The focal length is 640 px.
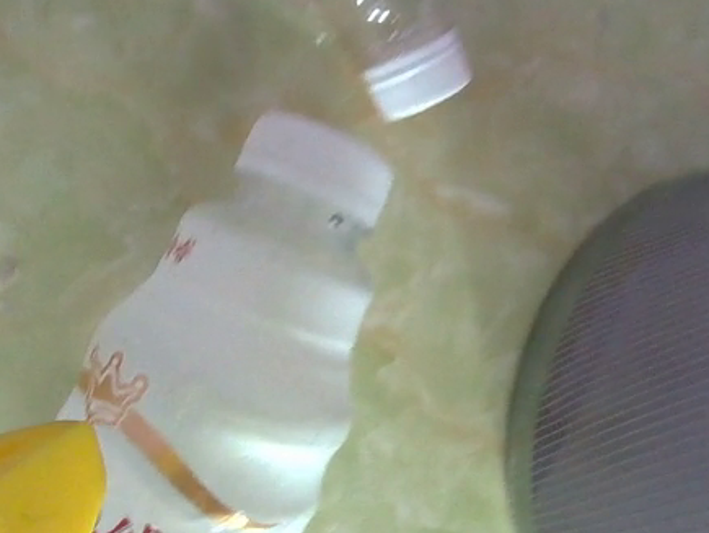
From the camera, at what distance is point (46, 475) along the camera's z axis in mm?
86

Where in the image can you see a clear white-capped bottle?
(245, 364)

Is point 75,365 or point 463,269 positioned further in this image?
point 463,269

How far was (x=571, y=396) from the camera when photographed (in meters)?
0.211

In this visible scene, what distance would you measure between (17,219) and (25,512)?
4.81 inches

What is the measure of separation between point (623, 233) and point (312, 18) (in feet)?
0.439

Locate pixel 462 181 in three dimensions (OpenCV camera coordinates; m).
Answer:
(0.038, -0.030, 0.222)

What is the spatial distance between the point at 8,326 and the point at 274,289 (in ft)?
0.277

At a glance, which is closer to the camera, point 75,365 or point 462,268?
point 75,365

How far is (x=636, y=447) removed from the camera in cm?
18.3

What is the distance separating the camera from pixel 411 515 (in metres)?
0.227

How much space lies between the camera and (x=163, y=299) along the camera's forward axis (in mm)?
150

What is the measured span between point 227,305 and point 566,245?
14.1 cm

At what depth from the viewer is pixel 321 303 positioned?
15.8 cm

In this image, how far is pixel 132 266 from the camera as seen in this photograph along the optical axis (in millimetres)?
193

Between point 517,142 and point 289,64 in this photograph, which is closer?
point 289,64

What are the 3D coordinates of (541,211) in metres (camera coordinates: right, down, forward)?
(0.070, -0.021, 0.233)

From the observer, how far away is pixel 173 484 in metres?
0.140
